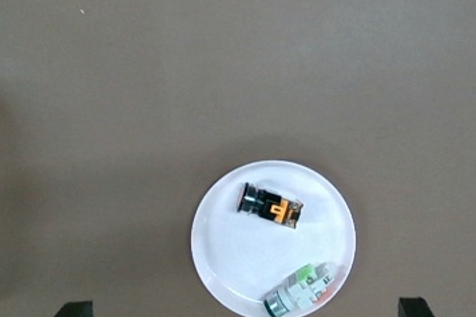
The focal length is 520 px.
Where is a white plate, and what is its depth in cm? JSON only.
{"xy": [229, 252], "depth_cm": 59.4}
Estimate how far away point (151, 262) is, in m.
0.596
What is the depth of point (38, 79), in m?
0.581
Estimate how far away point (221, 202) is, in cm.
58.8
